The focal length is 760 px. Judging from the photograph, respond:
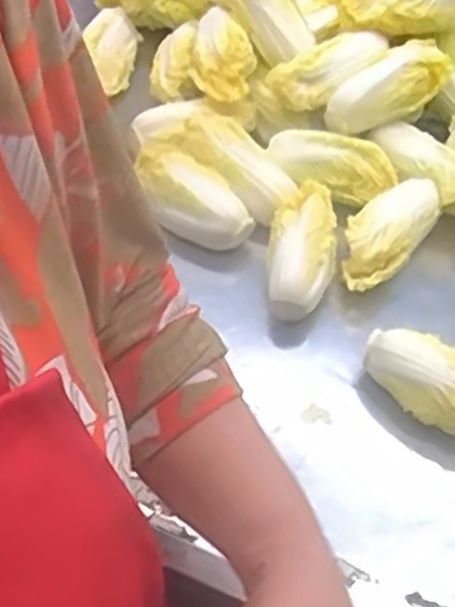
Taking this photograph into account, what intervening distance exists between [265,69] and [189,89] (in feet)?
0.237

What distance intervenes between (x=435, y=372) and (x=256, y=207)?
0.673 feet

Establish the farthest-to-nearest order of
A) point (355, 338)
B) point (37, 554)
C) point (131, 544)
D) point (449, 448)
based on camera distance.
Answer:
point (355, 338) > point (449, 448) > point (131, 544) > point (37, 554)

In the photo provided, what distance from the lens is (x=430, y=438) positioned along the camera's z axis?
53.2 centimetres

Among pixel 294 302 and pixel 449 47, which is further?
pixel 449 47

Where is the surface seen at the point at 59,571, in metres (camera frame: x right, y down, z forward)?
(-0.049, 0.078, 0.216)

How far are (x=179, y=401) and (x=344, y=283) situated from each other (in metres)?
0.298

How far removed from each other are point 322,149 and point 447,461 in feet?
0.933

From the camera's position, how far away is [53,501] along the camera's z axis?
0.698 feet

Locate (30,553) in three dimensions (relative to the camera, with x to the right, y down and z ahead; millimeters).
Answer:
(-55, 70, 207)

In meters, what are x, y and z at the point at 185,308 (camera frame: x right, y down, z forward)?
(-0.021, 0.003, 0.383)

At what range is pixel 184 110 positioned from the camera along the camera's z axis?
666 mm

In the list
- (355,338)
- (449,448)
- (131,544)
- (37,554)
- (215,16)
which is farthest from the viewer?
(215,16)

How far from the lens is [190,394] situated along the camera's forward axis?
356 mm

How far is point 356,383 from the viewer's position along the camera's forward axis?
0.559 meters

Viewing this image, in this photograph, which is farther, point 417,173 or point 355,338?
point 417,173

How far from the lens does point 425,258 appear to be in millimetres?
675

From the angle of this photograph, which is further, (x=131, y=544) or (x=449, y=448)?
(x=449, y=448)

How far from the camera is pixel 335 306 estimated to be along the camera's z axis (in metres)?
0.607

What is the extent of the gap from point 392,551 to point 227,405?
0.215m

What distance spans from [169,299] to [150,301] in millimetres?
13

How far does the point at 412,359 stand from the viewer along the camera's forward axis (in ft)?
1.725

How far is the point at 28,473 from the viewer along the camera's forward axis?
207mm
